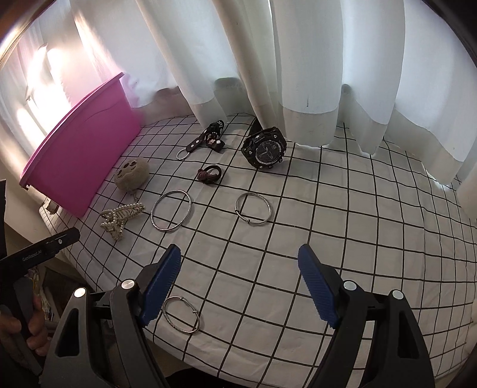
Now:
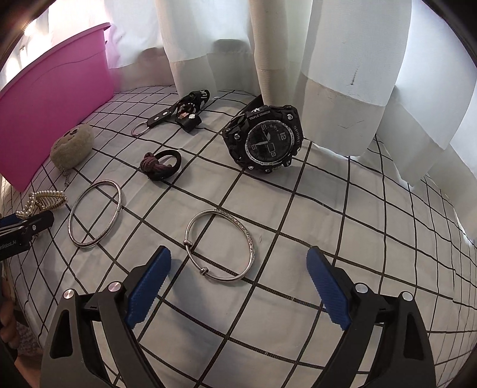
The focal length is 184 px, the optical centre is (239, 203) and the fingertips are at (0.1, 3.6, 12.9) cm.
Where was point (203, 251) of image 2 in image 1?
[245, 213]
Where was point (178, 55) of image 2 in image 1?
[196, 100]
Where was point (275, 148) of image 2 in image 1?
[271, 154]
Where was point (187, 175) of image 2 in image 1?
[226, 177]
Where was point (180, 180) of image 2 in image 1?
[223, 181]
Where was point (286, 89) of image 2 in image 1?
[272, 114]
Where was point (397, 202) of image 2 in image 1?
[358, 168]
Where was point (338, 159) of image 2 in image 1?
[313, 150]
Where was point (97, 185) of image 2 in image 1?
[166, 194]
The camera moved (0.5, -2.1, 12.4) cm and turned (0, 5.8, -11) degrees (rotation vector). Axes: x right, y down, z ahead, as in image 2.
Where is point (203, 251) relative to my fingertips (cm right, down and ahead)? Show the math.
Same point in image 1: (245, 213)
Lens distortion: small
With the camera's turn undone = (245, 213) rotated by (0, -5.8, 11) degrees = (224, 212)
Parallax in y = 212 − 251 = -39 px
Pixels from centre = 212 − 203 = 9 px
Depth = (focal length × move down − pixels from centre × move ahead) / parallax = (184 × (-2.1) − 9 × 12.4) / (-39) = (-386.4 − 111.6) / (-39) = -498 / (-39) = 12.8 cm
Right of the camera ≈ -2.6 cm
Down from the camera ≈ 3.5 cm
Offset = (right, down, depth) − fingertips = (-2.6, 3.5, 12.8) − (0.1, 3.6, 12.9) = (-2.7, -0.1, -0.1) cm
Would the fingertips close on that exact spot? maybe
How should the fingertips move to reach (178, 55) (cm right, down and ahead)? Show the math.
Same point in image 1: (196, 100)
Lens distortion: too large to triangulate
Depth by eye ≈ 16.5 cm
Right of the camera ≈ -7.7 cm
Down from the camera ≈ -18.6 cm
Offset = (right, down, depth) − fingertips = (-7.7, -18.6, 16.5) − (0.1, 3.6, 12.9) = (-7.8, -22.2, 3.6) cm
Would the fingertips close on that exact spot? no
